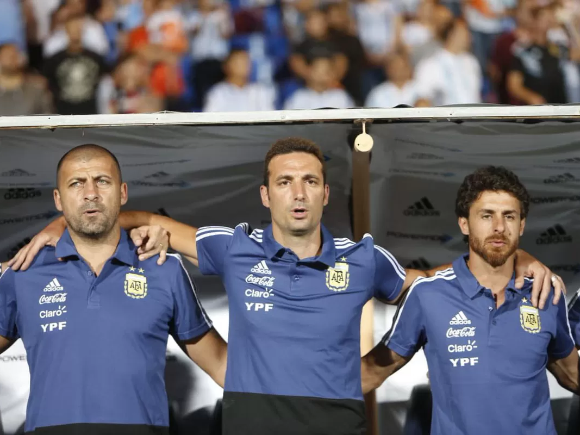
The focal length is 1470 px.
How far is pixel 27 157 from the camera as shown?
862 centimetres

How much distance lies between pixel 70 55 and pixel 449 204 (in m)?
7.82

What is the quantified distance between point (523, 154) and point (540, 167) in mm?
137

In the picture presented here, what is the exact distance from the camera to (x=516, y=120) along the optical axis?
27.8ft

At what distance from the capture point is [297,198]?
22.9 feet

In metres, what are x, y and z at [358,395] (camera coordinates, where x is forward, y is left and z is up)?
(7.01, -0.33, -0.85)

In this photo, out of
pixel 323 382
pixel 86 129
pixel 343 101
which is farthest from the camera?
pixel 343 101

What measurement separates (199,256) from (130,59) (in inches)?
355

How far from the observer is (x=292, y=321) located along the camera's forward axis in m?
6.92

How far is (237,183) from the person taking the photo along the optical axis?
345 inches

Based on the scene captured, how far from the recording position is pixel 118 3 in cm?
1709

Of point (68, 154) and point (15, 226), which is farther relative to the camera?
point (15, 226)

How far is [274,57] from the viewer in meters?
16.8

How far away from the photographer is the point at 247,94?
1609 centimetres

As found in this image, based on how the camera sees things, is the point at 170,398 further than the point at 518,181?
Yes

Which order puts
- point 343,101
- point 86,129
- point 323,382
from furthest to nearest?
point 343,101 > point 86,129 > point 323,382

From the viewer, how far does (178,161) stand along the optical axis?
869cm

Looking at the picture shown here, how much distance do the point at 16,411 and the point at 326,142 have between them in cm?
249

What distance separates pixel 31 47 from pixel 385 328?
27.2 feet

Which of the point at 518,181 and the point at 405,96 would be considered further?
the point at 405,96

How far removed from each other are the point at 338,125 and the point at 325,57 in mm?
7755

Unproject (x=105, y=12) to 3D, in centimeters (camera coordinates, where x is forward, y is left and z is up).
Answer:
(1679, 210, 234)

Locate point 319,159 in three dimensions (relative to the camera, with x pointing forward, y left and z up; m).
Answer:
(7.34, -0.15, 0.29)
